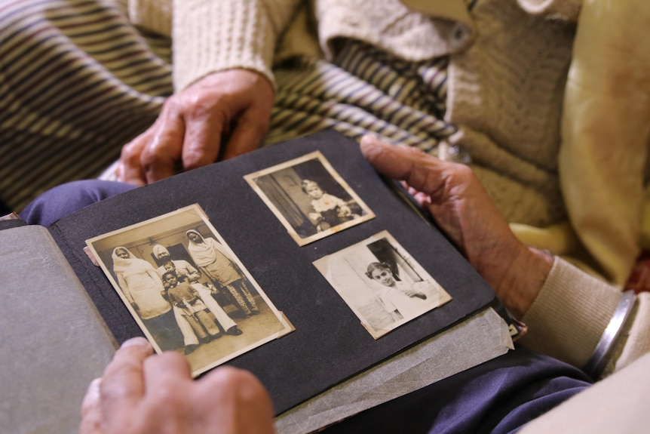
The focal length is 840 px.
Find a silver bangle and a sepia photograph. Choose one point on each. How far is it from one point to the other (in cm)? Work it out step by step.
Silver bangle: pixel (610, 335), depth ≈ 58.6 cm
Sepia photograph: pixel (187, 287), depth ≈ 47.9 cm
Gap in the image plane ≈ 28.0 cm
Depth gap = 58.6 − 47.9 = 10.7 cm
Distance = √(gap in the image plane² + depth gap²) = √(28.0² + 10.7²) = 30.0 cm
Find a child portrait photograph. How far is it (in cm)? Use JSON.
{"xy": [381, 284], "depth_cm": 52.0}
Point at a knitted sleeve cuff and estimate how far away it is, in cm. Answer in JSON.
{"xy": [570, 314], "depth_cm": 59.6}
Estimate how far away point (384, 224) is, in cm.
55.3
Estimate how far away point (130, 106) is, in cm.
69.2
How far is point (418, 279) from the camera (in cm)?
53.2
